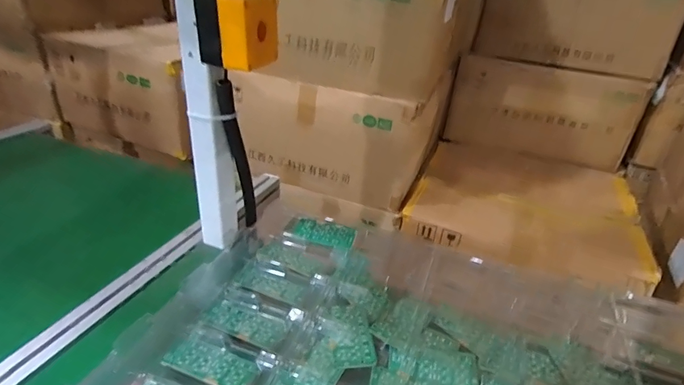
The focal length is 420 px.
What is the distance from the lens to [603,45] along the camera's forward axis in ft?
4.065

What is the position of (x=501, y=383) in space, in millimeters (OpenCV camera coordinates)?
(169, 202, 438)

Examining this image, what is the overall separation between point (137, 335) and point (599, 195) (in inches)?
45.85

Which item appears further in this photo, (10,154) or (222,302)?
(10,154)

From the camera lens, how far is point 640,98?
1188 mm

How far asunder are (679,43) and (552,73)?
0.330m

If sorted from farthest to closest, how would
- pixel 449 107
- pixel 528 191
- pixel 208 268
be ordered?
pixel 449 107, pixel 528 191, pixel 208 268

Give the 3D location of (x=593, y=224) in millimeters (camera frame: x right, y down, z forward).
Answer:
(613, 78, 1015)

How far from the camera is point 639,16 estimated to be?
3.834ft

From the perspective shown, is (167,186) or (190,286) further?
(167,186)

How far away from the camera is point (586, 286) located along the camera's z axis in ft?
2.809

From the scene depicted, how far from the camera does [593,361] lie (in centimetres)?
46.9

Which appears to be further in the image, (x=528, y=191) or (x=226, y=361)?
(x=528, y=191)

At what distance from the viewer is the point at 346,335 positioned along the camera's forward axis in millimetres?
483

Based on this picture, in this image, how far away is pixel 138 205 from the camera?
0.801m

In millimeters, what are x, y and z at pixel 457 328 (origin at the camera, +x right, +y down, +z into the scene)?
(140, 165, 502)

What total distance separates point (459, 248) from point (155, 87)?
85.2 cm

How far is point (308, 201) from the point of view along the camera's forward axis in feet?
3.553

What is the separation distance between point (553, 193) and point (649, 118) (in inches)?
15.66

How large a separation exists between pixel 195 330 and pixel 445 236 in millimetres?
647

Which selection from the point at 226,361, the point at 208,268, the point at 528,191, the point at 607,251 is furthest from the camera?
the point at 528,191

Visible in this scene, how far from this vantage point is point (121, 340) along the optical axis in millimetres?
440

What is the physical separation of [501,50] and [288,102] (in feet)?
2.582
